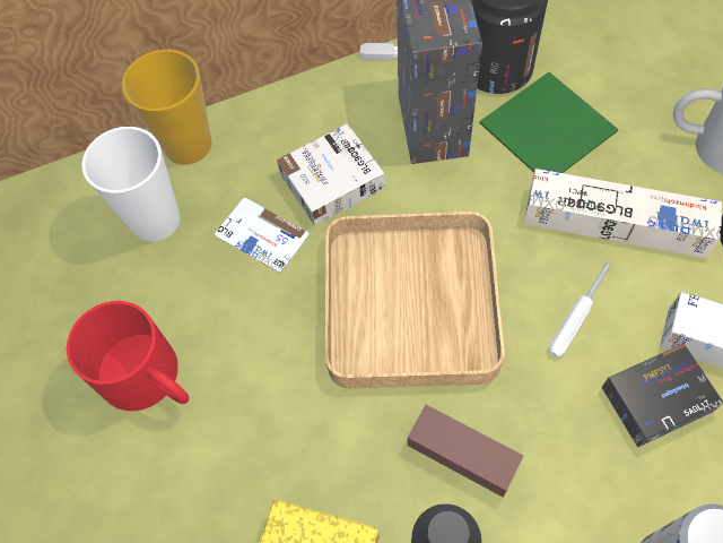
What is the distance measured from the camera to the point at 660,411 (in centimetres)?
70.5

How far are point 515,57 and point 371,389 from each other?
382 millimetres

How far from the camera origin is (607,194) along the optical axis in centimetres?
79.4

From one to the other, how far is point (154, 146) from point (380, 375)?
0.308 m

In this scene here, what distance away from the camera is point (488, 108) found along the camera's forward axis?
89.9 centimetres

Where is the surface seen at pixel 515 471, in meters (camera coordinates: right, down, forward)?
(0.133, 0.171, 0.689)

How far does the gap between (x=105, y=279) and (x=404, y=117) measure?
35.8 centimetres

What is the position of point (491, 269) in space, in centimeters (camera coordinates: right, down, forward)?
(12.7, -0.2, 78.3)

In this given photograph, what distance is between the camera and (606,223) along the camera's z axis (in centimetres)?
79.0

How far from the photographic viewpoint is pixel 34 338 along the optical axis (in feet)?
2.626

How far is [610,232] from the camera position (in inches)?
31.59

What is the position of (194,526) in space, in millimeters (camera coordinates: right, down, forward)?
(-147, 225, 710)

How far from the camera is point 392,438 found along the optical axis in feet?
2.417

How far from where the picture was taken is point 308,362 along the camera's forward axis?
774 mm

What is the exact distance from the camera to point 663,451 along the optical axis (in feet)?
2.357

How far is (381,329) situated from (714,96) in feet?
1.317

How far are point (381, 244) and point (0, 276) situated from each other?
1.300 feet

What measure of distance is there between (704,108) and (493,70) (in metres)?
0.239
